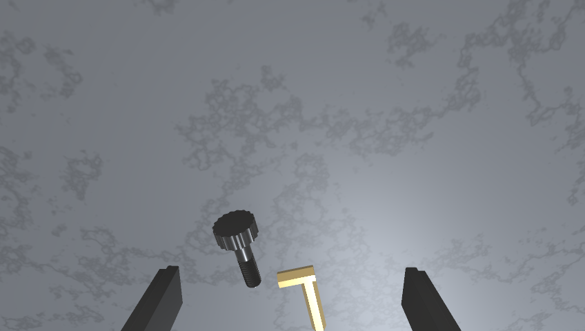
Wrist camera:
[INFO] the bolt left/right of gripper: left
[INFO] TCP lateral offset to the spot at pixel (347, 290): right by 3 centimeters
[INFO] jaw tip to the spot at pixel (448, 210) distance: 9 centimeters
